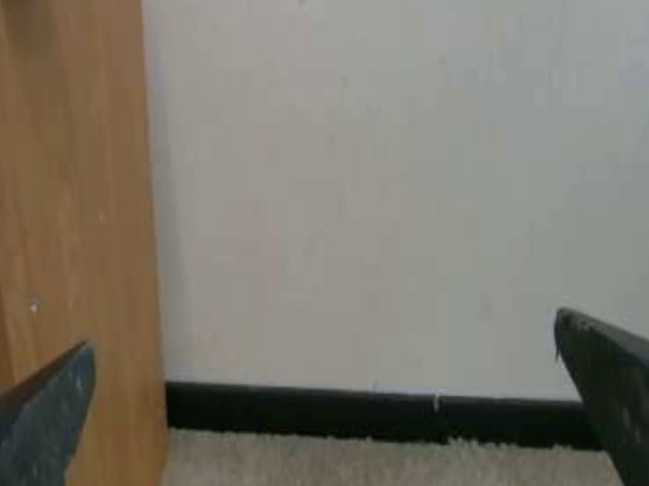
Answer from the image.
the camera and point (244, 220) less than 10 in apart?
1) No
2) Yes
1
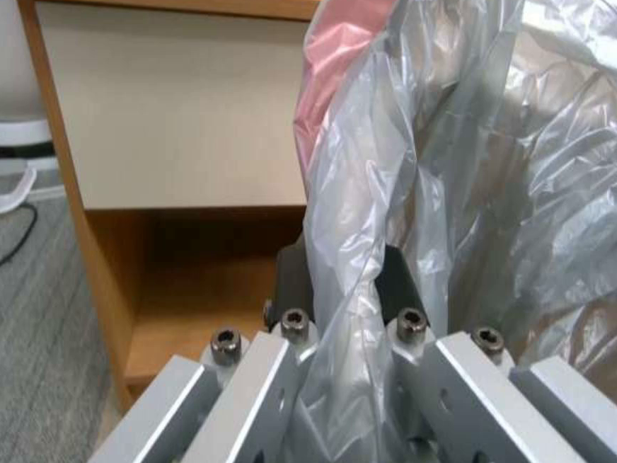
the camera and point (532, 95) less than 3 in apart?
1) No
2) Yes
1
